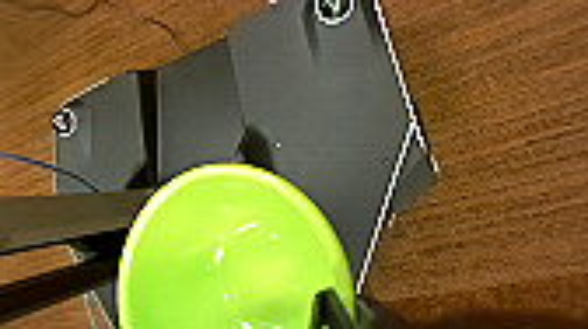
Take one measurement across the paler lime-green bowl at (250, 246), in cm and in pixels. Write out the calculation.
Physical size ≈ 10.0 cm
Endpoints: (124, 246), (341, 246)
Size in pixels = 341 - 124 = 217 px
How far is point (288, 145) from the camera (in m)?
0.45
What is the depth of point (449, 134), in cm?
62.7
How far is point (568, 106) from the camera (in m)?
0.56
